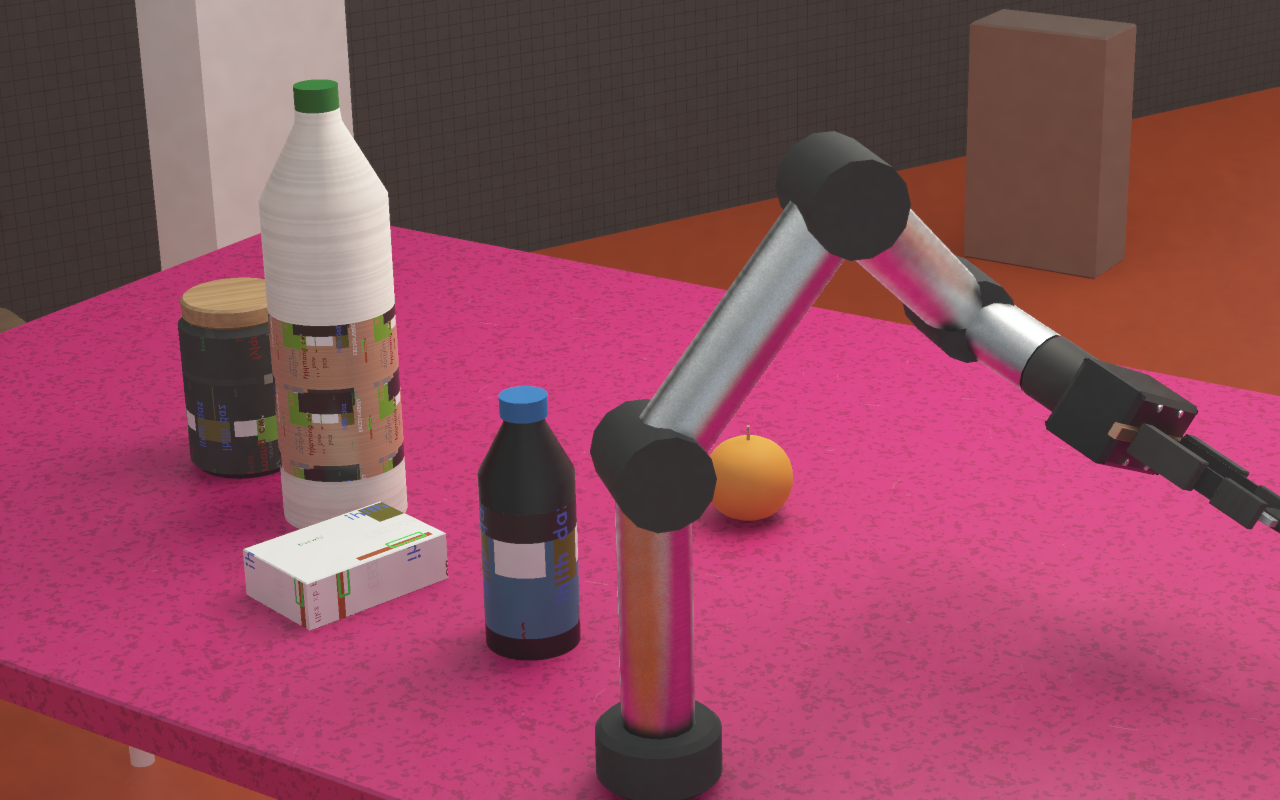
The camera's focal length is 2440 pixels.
Give me the range from the camera to the plug at pixel (1271, 518). Roughly is fine.
142 cm

Depth-wise, which is further back, the jar at pixel (229, 378) or the bottle at pixel (528, 534)?
the jar

Estimate the distance from the camera to the spot at (760, 398). Roughly is fine.
193 cm

